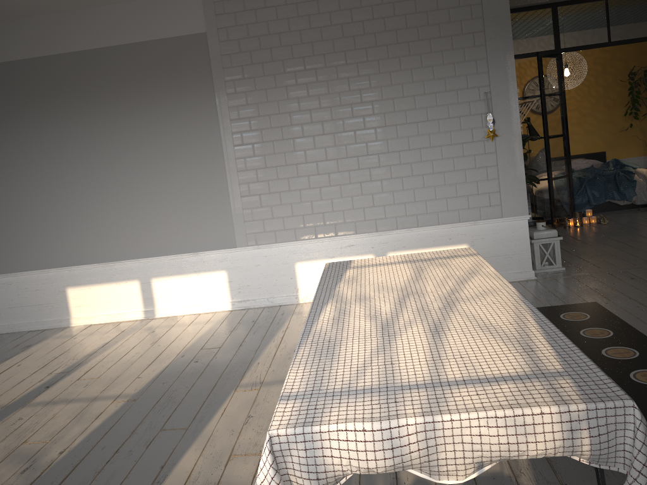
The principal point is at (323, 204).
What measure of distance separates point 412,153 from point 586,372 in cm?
384

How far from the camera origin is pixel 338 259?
5.28 m

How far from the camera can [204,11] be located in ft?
16.8

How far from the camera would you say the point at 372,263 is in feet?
9.69

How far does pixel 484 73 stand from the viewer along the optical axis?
196 inches

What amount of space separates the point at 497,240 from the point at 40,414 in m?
3.88

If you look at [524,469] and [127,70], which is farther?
[127,70]

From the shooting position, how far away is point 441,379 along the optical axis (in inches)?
56.2

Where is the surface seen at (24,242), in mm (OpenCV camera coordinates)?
(-2943, 380, 5510)

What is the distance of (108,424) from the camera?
127 inches

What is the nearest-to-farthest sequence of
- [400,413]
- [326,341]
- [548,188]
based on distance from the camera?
1. [400,413]
2. [326,341]
3. [548,188]

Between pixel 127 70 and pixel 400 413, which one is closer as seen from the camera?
pixel 400 413

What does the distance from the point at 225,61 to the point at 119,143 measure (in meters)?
1.29

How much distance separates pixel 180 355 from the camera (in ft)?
14.0

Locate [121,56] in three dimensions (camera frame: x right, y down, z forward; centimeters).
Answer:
(-190, -139, 525)

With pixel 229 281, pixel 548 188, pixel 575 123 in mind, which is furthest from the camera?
pixel 575 123

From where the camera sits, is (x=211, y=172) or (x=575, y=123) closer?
(x=211, y=172)

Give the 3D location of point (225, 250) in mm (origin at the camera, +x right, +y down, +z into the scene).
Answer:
(-937, 440, 5330)

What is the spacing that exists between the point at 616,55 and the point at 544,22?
3.37m

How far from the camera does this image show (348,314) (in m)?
2.09

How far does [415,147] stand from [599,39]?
4142 mm

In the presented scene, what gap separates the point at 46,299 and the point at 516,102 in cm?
487

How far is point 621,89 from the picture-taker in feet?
33.1
